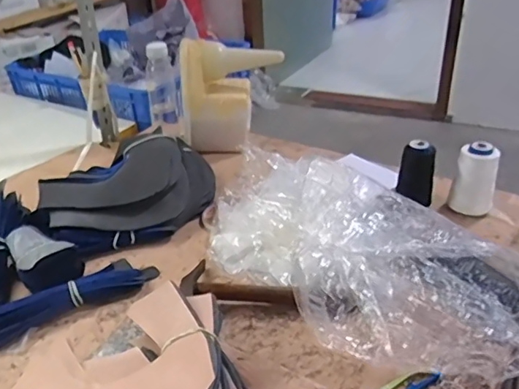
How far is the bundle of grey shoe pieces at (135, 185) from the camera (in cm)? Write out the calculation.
Edges: (38, 192), (215, 177)
Actual size ≈ 28.0 cm
Size in the image = √((215 - 38)² + (192 - 177)²) = 178 px
Focal length ≈ 510 px
Distance = focal length · actual size / size in the image = 510 · 28.0 / 178 = 80.2 cm
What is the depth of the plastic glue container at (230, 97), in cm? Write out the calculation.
Edges: (217, 42), (217, 152)
Actual size ≈ 20.7 cm
Size in the image = 152 - 42 = 110 px
Distance = focal length · actual size / size in the image = 510 · 20.7 / 110 = 96.0 cm
